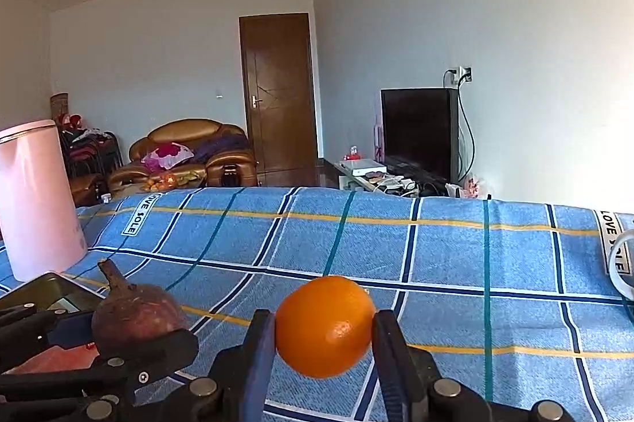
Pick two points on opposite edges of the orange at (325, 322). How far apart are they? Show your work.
Actual span ≈ 3.6 cm
Edges: (325, 276), (325, 377)
Span in the image = 377 − 276 = 101 px
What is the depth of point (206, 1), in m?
3.50
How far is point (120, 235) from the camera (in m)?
0.46
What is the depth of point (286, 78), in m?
4.17
